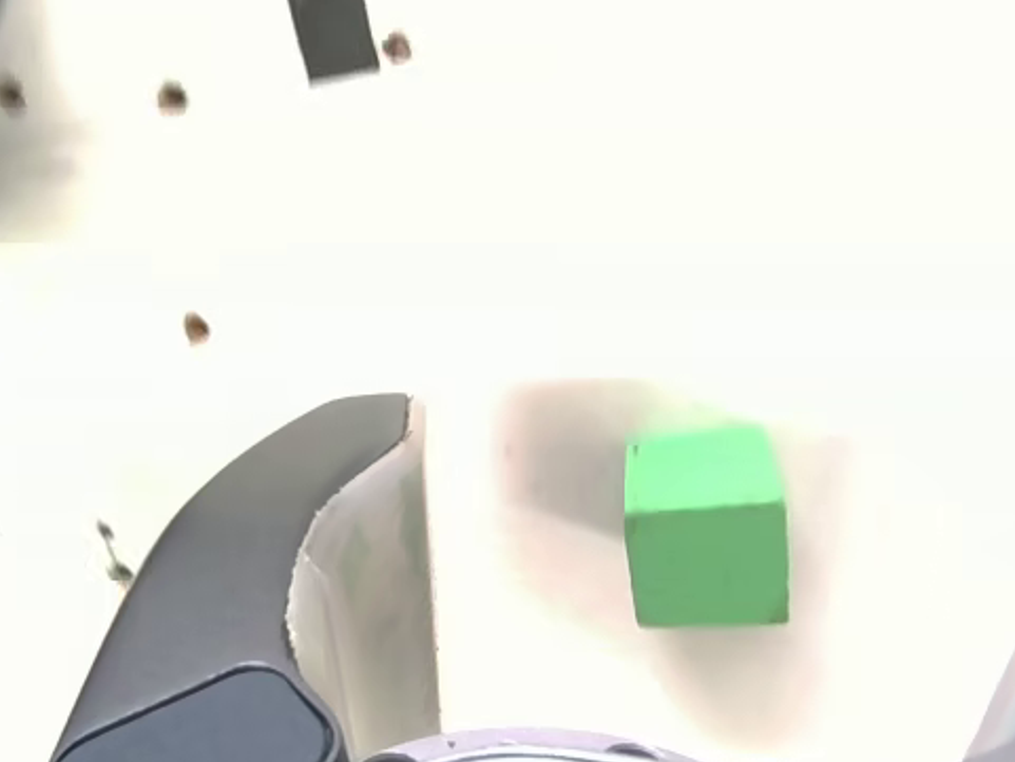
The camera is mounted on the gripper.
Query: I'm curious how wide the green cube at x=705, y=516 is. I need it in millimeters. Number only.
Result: 38
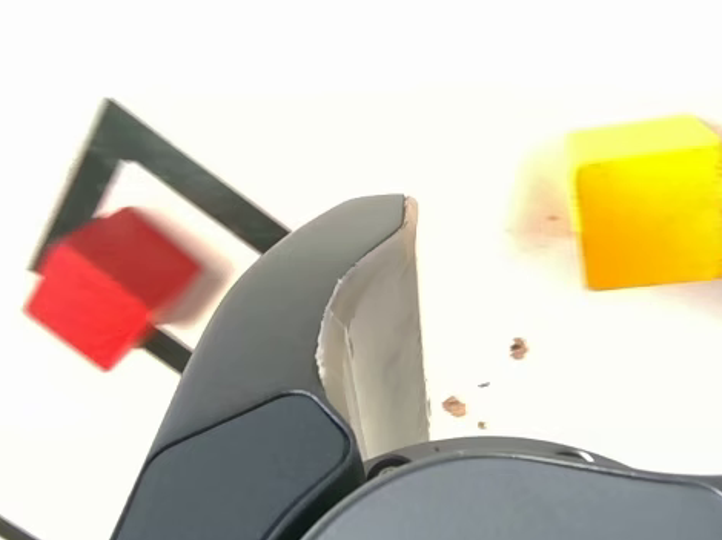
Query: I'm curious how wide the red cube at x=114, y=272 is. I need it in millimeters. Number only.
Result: 42
